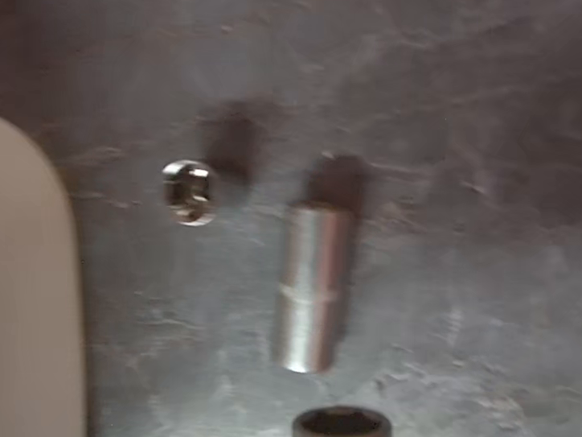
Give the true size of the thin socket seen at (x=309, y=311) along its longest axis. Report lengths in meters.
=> about 0.047 m
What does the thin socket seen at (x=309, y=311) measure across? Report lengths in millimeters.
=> about 18 mm
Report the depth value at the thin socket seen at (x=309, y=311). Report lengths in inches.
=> about 6.2 in
